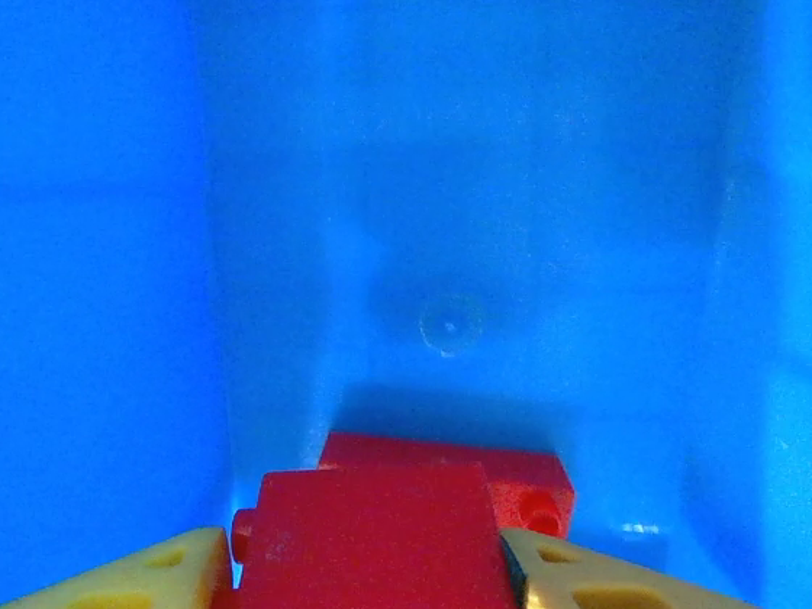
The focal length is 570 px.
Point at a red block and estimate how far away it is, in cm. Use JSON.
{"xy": [377, 587], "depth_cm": 8.2}
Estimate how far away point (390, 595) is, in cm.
8.1
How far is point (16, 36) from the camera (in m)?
0.083
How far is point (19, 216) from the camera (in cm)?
8.4
